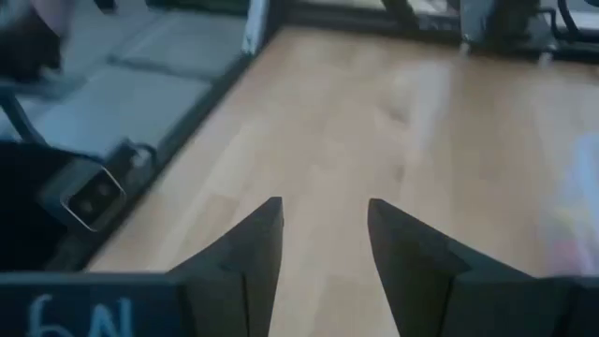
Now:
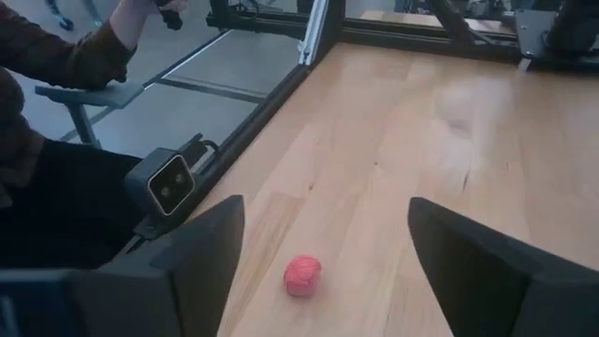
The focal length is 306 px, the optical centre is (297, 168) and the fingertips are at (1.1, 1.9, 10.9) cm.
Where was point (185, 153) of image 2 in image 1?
[112, 162]
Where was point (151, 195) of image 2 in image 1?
[70, 212]
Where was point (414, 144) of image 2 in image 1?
[353, 136]
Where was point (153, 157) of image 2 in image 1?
[73, 172]
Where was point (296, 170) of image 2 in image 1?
[234, 169]
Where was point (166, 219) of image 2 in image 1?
[92, 235]
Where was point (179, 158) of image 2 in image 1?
[103, 172]
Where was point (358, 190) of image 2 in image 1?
[296, 188]
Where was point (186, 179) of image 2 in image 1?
[114, 191]
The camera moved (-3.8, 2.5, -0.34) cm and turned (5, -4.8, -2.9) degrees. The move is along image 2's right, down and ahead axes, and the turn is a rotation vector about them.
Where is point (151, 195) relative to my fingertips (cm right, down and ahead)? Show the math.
Same point in image 1: (70, 212)
Lens distortion: small
Without the rotation = (70, 212) rotated by (-5, 4.8, 2.9) degrees = (102, 226)
Shift in x = 102 − 151 = -49 px
Pixels from centre = 102 − 297 = -195 px
Depth = (focal length × move right − pixels from centre × move ahead) / shift = (306 × (-3.8) − (-195) × (-0.34)) / (-49) = (-1162.8 − 66.3) / (-49) = -1229.1 / (-49) = 25.1 cm
Right of the camera = (x − centre x) × depth / focal length = (151 − 297) × 25.1 / 306 = -12.0 cm
Down from the camera = (y − centre y) × depth / focal length = (195 − 168) × 25.1 / 306 = 2.2 cm
From the fingertips = (right, down, depth) − fingertips = (-12.0, 2.2, 25.1) − (1.1, 1.9, 10.9) = (-13.1, 0.3, 14.2) cm
Is that point where the fingertips would close? no
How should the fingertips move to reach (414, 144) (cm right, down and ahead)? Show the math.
Same point in image 1: (353, 136)
Lens distortion: small
Without the rotation = (353, 136) rotated by (-5, 4.8, 2.9) degrees = (381, 166)
Shift in x = 381 − 414 = -33 px
Pixels from centre = 381 − 297 = 84 px
Depth = (focal length × move right − pixels from centre × move ahead) / shift = (306 × (-3.8) − 84 × (-0.34)) / (-33) = (-1162.8 − (-28.56)) / (-33) = -1134.24 / (-33) = 34.4 cm
Right of the camera = (x − centre x) × depth / focal length = (414 − 297) × 34.4 / 306 = 13.2 cm
Down from the camera = (y − centre y) × depth / focal length = (144 − 168) × 34.4 / 306 = -2.7 cm
From the fingertips = (right, down, depth) − fingertips = (13.2, -2.7, 34.4) − (1.1, 1.9, 10.9) = (12.1, -4.6, 23.5) cm
Is that point where the fingertips would close? no
